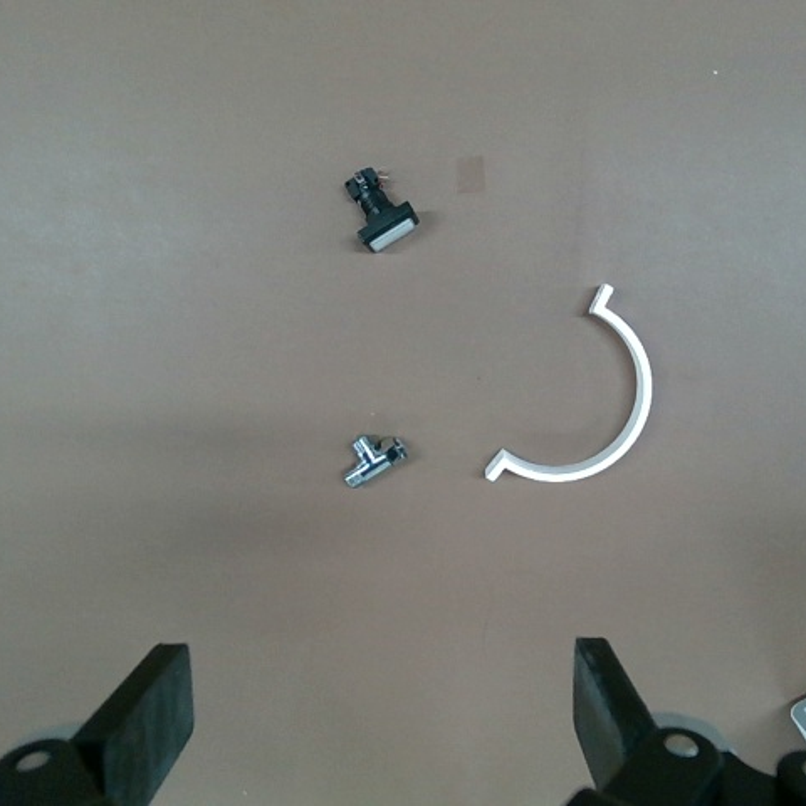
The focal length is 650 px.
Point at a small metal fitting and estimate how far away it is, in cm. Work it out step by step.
Position in the image: (378, 454)
Edges: (359, 436), (380, 473)
Size in the image = sqrt((380 - 359)^2 + (473 - 436)^2) = 43 px
Real size ≈ 3.7 cm
Distance = focal length * real size / size in the image = 650 * 3.7 / 43 = 55.9 cm
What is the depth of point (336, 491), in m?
0.598
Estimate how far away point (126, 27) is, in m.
0.547
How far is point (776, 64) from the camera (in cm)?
52.5
